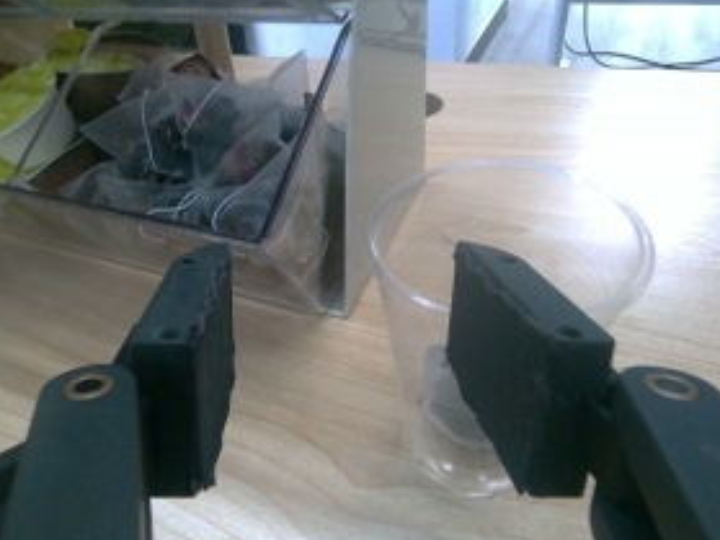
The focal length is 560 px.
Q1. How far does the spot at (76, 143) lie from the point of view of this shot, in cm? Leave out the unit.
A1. 25.7

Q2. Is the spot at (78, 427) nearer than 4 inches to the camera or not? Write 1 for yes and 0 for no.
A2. 1

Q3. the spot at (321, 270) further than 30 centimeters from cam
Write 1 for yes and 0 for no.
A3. 0

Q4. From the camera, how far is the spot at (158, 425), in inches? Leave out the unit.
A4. 2.9

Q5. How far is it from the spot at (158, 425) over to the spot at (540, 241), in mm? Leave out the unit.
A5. 136

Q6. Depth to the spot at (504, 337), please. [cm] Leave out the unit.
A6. 8.6

